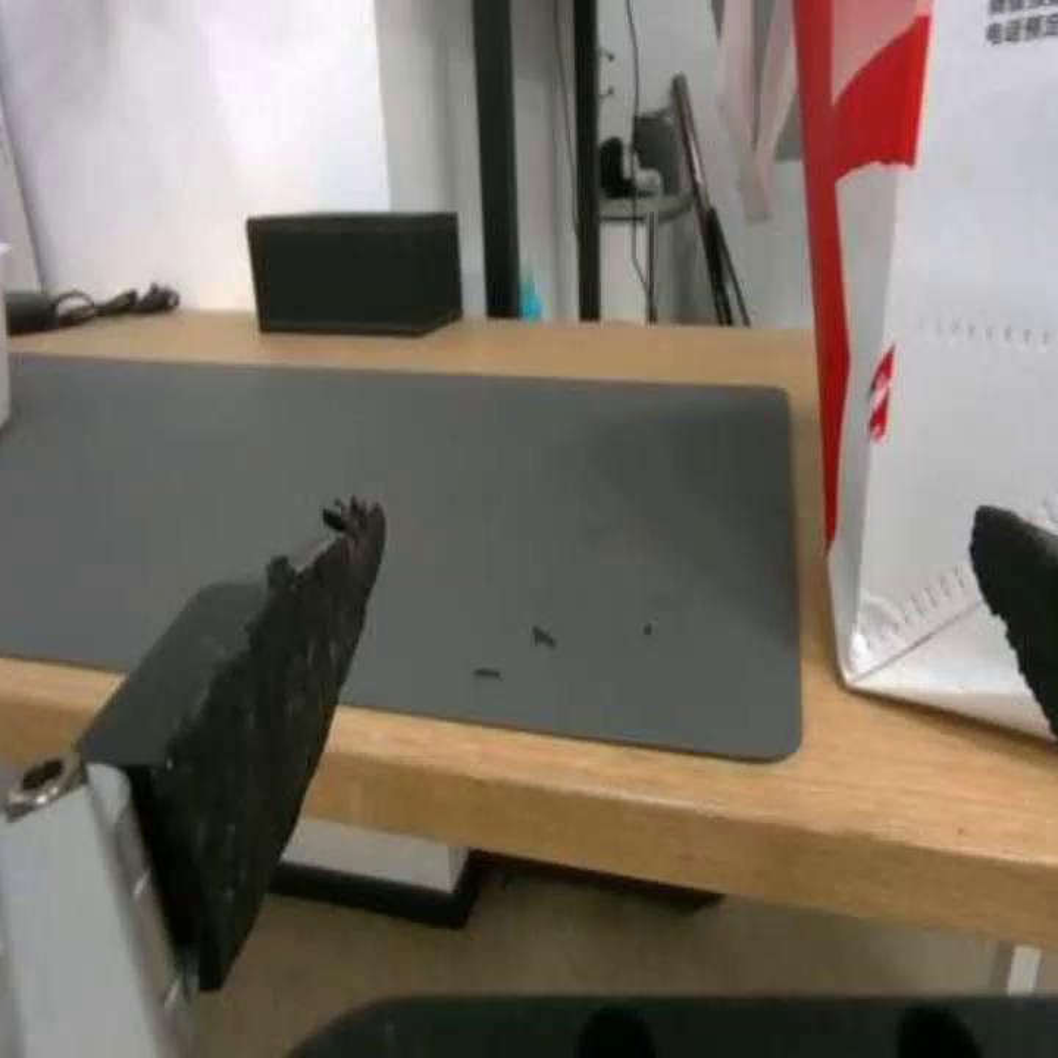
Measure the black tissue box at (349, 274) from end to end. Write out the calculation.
Real size ≈ 22.6 cm
Edges: (253, 274), (459, 274)
Size in the image = 459 − 253 = 206 px
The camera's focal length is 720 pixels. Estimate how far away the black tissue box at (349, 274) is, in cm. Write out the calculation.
Depth = focal length × real size ÷ size in the image = 720 × 22.6 ÷ 206 = 79.0 cm
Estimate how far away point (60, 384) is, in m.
0.627
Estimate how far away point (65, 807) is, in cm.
6.6
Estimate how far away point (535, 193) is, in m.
1.327
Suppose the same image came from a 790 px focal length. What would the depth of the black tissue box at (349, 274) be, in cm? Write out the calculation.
Depth = focal length × real size ÷ size in the image = 790 × 22.6 ÷ 206 = 86.7 cm
